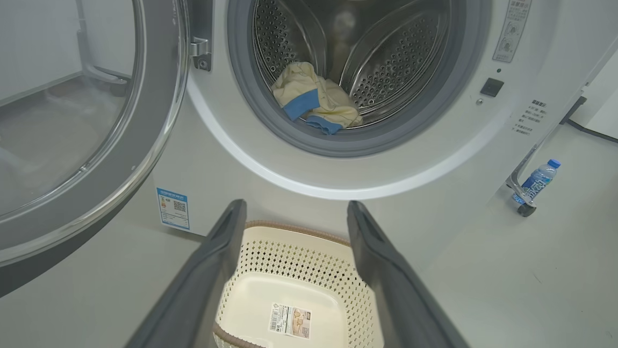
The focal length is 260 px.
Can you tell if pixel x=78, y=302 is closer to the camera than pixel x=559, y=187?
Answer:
Yes
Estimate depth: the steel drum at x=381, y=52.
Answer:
About 67.5 cm
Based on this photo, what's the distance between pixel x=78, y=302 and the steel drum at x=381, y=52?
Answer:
About 85.5 cm
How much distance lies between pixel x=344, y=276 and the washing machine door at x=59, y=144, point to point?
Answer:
About 51.4 cm
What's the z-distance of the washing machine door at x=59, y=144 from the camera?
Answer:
About 23.0 cm
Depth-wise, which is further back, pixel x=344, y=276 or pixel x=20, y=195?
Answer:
Pixel x=344, y=276
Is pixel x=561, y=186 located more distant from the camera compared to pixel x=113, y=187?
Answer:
Yes
